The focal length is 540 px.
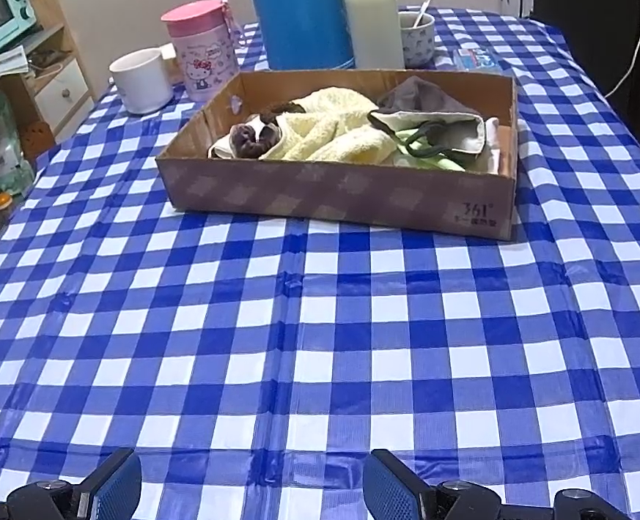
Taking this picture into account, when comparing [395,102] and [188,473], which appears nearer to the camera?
[188,473]

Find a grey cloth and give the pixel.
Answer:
(430, 104)

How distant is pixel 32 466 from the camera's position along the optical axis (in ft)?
1.132

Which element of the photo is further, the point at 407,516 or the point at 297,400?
the point at 297,400

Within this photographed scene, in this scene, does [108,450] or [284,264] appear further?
[284,264]

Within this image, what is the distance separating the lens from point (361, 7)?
0.658 metres

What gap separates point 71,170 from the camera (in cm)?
69.2

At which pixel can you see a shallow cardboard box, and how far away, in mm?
[342,195], 486 mm

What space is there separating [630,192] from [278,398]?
1.351 feet

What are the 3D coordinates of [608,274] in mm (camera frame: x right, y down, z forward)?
(244, 5, 418)

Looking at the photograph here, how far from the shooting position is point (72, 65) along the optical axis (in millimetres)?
1444

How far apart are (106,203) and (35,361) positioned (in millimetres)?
236

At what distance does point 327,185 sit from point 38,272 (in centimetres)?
31.7

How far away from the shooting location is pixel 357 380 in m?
0.375

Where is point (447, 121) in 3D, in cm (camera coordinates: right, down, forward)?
(12.5, -13.5, 51.1)

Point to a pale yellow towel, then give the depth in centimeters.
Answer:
[325, 130], 51.7 centimeters

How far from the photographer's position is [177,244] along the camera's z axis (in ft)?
1.716

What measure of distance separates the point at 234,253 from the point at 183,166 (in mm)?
103

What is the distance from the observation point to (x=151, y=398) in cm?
38.4

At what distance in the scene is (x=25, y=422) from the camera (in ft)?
1.238
